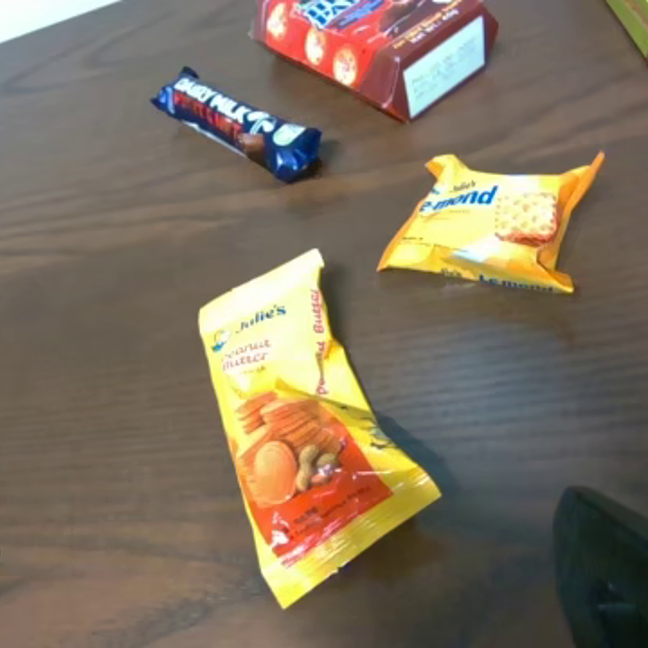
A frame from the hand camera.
- Looking at the picture, is the yellow packet located at 333,486 to the right or to the left of the fingertips?
= right
- If the gripper picked up the yellow packet located at 333,486, would it bring it closer to the camera or farther from the camera to place it at the small blue packet located at 267,137?
= farther
- In the displayed image, does the yellow packet located at 333,486 lie down or up relative to the small blue packet located at 267,137?
= down
